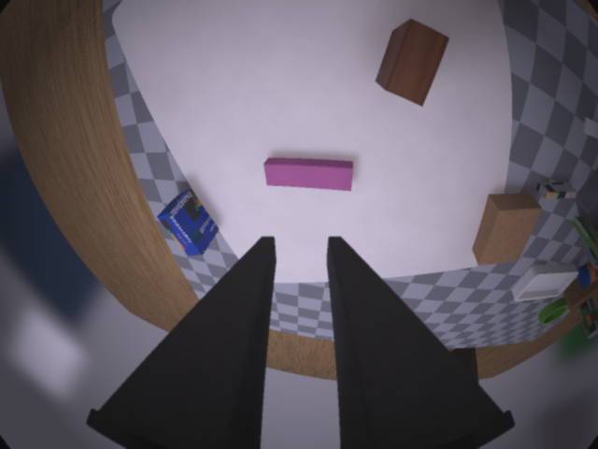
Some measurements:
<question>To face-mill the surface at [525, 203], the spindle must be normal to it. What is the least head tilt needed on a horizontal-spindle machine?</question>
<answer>0 degrees.</answer>
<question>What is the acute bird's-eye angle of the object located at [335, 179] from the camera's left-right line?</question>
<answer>3 degrees.</answer>
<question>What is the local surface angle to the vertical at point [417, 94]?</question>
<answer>90 degrees.</answer>
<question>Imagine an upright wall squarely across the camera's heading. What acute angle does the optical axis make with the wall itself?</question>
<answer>43 degrees.</answer>
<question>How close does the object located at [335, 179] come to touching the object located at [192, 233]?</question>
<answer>12 cm.</answer>
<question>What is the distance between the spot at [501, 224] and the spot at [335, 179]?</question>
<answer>20 cm.</answer>
